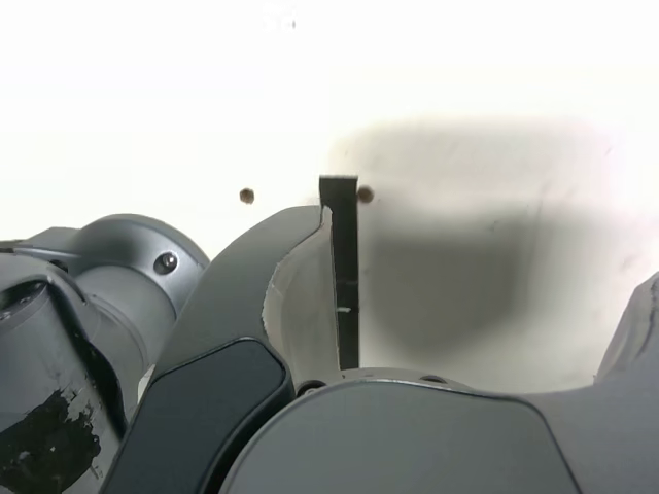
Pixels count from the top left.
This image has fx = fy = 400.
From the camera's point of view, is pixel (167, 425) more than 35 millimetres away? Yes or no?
yes

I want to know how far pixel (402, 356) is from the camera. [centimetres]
25.1 centimetres

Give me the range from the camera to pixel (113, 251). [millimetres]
225 millimetres

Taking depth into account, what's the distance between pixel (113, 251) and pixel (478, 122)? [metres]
0.204 metres

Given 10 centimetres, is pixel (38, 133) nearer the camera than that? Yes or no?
no

